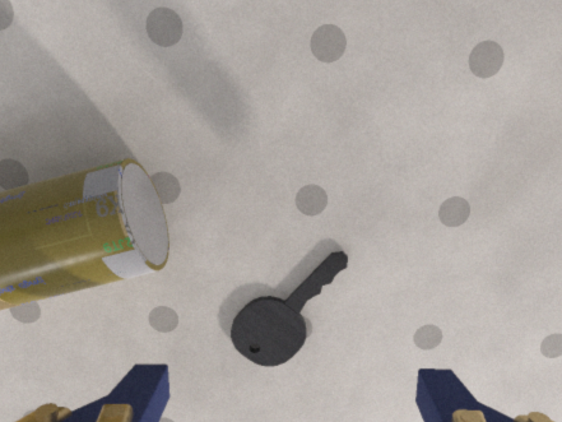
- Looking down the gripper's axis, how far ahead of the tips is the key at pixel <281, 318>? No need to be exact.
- Estimated 3cm.
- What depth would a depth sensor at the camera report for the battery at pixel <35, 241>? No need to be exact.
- The battery at pixel <35, 241> sits about 12cm away.
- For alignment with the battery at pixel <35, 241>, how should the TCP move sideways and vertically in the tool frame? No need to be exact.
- The offset is 7cm to the left and 4cm up.
